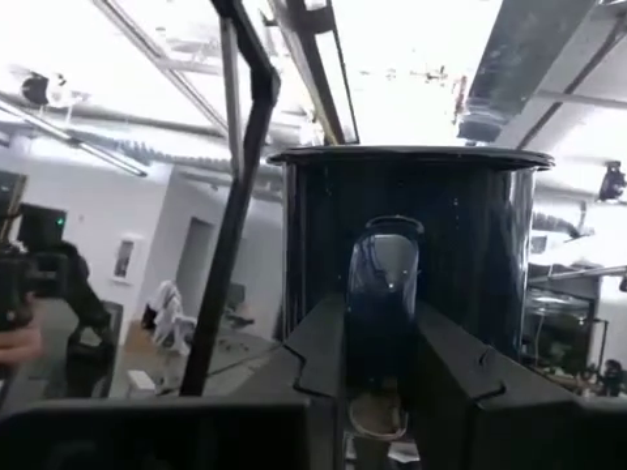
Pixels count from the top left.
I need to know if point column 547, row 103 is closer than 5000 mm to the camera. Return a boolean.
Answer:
True
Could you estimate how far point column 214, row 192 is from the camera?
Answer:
The depth is 513.5 cm.
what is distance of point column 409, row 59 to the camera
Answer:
The camera is 275.7 cm from point column 409, row 59.
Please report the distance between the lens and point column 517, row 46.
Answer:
Its depth is about 222.9 cm.
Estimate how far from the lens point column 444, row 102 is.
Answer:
The depth is 308.3 cm.
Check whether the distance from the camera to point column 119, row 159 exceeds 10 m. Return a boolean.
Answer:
False
